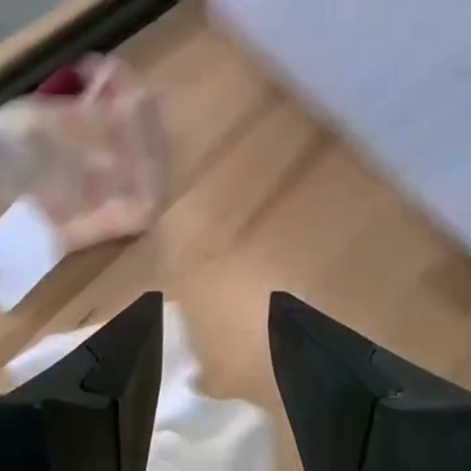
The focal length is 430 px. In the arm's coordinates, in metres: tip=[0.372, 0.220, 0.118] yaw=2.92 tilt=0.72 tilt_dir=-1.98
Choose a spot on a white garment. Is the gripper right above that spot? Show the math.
White garment: at (212, 432)
Going straight down, the gripper lands at: (170, 353)
Offset right in the picture ≈ 0.020 m
Offset up in the picture ≈ -0.035 m
Picture right, in the arm's axes = (cos(yaw), sin(yaw)) = (cos(2.92), sin(2.92)) = (-0.976, 0.220)
Picture up, in the arm's axes = (-sin(yaw), cos(yaw)) = (-0.220, -0.976)
Move = offset right × picture right + offset up × picture up = 0.020 × (-0.976, 0.220) + (-0.035) × (-0.220, -0.976) = (-0.012, 0.039) m
Goal = tip + move = (0.372, 0.220) + (-0.012, 0.039) = (0.360, 0.259) m
Distance to move = √((-0.012)² + 0.039²) = 0.041 m
Lined up (within 0.02 m)? 0.041 ≥ 0.02, so no
